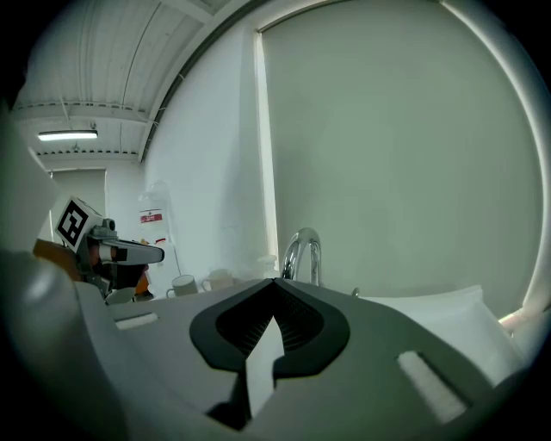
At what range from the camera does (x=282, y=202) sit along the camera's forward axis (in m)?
0.544

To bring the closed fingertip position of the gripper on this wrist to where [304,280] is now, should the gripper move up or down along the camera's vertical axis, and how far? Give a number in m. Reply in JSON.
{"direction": "down", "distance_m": 0.210}

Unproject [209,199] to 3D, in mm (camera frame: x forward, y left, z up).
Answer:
(565, 312, 82)

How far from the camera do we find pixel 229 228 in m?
0.502

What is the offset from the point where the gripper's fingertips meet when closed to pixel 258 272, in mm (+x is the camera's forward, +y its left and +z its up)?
(381, 63, -168)

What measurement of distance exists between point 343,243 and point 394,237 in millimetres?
180

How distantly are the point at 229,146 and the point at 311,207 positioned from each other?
401 millimetres

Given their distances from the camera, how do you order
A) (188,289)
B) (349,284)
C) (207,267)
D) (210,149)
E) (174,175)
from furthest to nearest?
(174,175)
(207,267)
(210,149)
(349,284)
(188,289)

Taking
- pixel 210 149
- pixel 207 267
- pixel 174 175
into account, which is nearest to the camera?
pixel 210 149

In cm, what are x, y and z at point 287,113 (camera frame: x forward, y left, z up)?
(48.7, -4.8, 46.3)

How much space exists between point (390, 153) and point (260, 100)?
0.631 m

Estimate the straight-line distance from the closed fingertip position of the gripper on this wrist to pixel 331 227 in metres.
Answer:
0.402

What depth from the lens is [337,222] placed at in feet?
1.436

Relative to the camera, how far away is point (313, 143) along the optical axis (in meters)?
0.449

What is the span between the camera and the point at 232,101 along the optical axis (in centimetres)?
43.8

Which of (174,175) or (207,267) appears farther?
(174,175)

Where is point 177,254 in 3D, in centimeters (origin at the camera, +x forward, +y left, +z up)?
(97.9, 88.5, -33.8)

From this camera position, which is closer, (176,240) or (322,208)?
(322,208)

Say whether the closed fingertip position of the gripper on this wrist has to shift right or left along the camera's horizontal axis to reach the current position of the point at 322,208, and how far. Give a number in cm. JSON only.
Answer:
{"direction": "right", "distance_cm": 17.7}

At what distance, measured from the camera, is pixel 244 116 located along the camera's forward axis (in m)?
0.445

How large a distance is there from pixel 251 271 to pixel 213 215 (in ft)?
0.984

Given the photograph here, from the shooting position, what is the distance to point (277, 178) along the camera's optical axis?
1.789ft

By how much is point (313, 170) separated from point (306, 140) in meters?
0.125

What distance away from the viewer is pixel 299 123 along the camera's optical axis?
1.534 feet

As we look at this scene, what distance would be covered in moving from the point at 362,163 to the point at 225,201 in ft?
1.727

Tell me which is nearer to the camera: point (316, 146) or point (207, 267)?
point (316, 146)

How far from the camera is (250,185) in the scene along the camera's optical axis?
0.475 m
